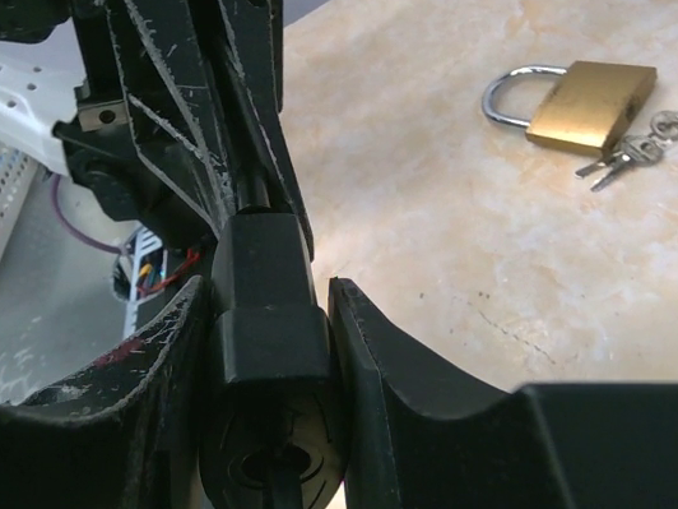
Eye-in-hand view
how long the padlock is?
about 10.0cm

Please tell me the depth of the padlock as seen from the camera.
about 33.1cm

